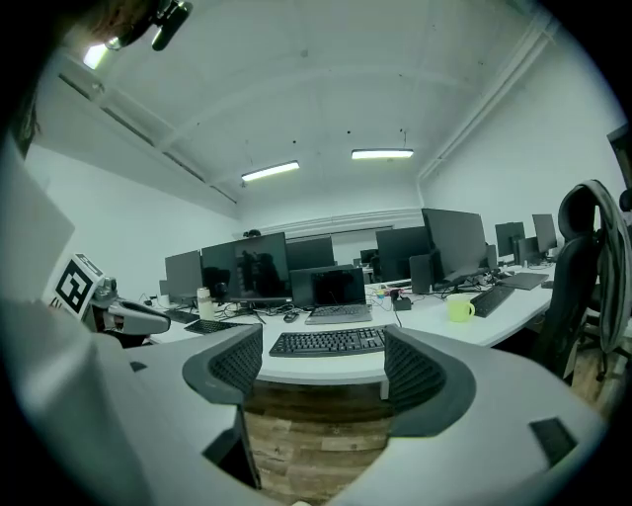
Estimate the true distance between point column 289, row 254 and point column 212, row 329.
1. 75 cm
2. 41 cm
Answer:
1
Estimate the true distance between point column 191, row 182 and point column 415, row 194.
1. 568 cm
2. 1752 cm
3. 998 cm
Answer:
1
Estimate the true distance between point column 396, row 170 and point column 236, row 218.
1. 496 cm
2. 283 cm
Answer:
1
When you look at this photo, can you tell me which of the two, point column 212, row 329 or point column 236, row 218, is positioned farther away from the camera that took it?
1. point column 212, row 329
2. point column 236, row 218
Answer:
2
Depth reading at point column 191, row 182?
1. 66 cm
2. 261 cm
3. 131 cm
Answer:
2
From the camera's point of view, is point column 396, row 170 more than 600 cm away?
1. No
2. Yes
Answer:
1
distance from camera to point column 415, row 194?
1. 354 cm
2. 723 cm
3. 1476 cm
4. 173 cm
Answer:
1
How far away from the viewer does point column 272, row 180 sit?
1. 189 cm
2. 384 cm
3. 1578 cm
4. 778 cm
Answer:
2
